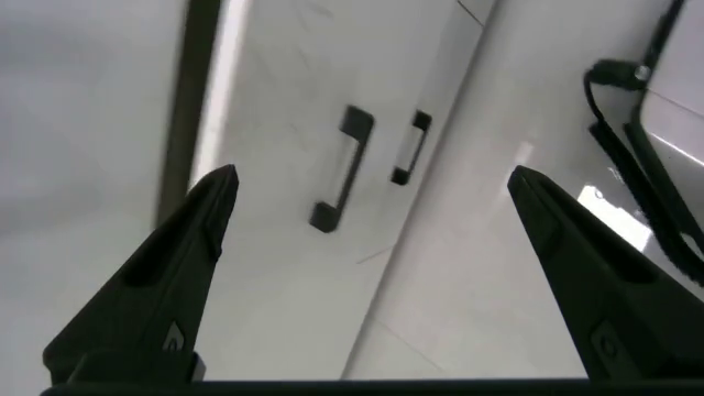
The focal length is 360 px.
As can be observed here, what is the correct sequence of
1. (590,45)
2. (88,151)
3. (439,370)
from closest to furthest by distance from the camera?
(88,151) < (590,45) < (439,370)

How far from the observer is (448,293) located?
652 millimetres

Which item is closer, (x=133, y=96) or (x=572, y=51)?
(x=133, y=96)

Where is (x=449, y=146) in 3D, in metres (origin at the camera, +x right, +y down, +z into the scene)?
(0.171, -0.099, 0.621)

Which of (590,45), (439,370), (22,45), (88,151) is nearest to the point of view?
(22,45)

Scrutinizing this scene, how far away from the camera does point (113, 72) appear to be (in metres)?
0.199

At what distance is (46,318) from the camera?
226mm

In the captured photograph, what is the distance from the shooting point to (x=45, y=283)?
0.713ft

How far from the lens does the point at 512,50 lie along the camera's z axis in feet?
1.833

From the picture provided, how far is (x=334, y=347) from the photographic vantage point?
0.603 metres

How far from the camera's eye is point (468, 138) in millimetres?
606

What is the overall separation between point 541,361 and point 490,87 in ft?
1.535

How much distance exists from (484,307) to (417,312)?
12.5cm

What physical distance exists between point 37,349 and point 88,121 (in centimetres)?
15.3

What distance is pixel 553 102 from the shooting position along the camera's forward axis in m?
0.537

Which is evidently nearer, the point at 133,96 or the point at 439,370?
the point at 133,96

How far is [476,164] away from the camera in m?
0.604

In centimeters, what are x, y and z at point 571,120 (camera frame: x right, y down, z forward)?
(32.8, -12.4, 52.8)

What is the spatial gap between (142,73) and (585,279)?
0.237 meters

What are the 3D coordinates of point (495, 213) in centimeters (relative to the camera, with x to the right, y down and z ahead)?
(24.1, 1.6, 59.5)

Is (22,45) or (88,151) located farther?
(88,151)

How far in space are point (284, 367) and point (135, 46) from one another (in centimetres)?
42.1

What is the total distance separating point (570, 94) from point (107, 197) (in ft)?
1.924
